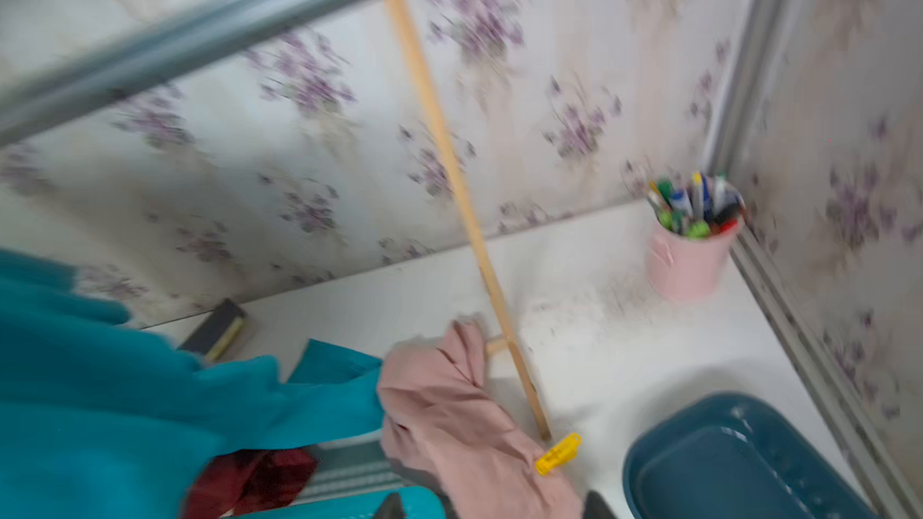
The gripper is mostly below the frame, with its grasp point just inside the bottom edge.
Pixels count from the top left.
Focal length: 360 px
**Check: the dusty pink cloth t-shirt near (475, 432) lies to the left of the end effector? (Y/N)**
Y

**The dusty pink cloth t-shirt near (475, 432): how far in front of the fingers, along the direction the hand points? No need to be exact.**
Close to 24 centimetres.

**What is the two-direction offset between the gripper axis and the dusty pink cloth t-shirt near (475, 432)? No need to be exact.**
You'd move 2 centimetres left and 21 centimetres down.

